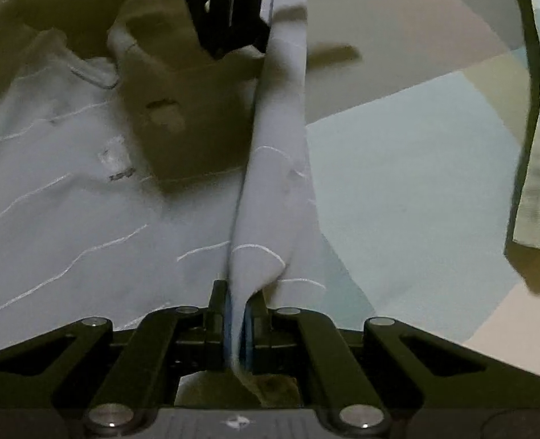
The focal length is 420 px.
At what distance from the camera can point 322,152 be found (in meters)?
0.270

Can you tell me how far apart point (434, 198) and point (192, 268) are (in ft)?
0.563

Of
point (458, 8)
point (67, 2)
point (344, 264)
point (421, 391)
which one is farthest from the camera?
point (458, 8)

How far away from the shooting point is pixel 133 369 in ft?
0.231

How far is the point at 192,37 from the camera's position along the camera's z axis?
286 millimetres

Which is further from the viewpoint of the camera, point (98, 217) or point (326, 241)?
point (326, 241)

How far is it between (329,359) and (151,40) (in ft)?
0.879

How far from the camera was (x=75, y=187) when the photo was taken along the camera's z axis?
21.5 centimetres

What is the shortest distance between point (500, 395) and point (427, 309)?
0.191 m

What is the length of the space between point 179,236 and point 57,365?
0.505 feet

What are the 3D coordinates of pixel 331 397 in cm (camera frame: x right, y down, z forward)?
(1.0, 2.8, 6.3)

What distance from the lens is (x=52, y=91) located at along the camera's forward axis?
0.775 feet

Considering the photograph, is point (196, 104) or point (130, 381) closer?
point (130, 381)

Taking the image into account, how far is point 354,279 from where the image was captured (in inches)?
9.31

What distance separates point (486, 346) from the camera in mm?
239

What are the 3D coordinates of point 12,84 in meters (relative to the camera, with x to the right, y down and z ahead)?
(-0.167, -0.086, 0.230)

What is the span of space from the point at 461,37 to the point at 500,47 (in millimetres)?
63

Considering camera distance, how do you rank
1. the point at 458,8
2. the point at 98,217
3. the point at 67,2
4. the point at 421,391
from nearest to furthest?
1. the point at 421,391
2. the point at 98,217
3. the point at 67,2
4. the point at 458,8

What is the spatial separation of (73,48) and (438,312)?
0.296 metres

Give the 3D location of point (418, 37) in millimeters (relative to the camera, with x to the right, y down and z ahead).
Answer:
(145, -171, 362)

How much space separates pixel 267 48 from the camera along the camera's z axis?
0.257 meters

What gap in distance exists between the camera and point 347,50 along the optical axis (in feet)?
1.060

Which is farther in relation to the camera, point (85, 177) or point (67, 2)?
point (67, 2)
